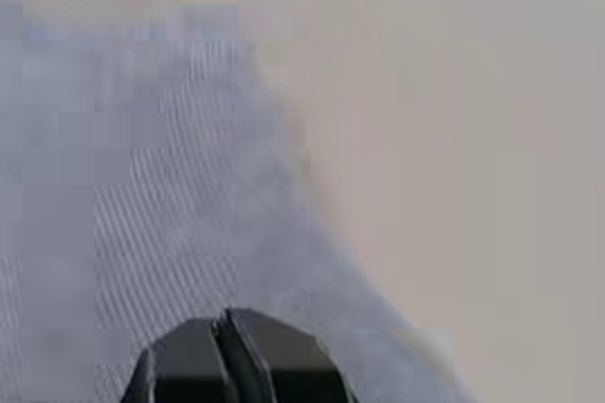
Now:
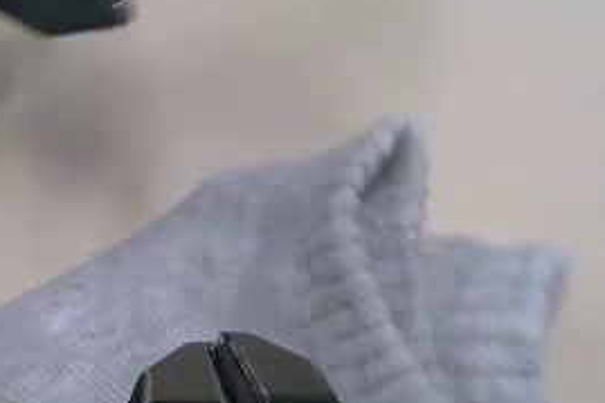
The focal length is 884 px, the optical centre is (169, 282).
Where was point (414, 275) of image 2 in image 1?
moved
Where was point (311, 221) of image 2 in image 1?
moved
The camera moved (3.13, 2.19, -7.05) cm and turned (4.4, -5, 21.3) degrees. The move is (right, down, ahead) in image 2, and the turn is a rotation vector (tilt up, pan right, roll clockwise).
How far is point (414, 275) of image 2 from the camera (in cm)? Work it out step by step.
In image 1: it moved, so can't triangulate
Estimated depth ~ 14.0 cm
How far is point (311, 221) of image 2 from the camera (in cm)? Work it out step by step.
In image 1: it moved, so can't triangulate
Estimated depth ~ 15.0 cm
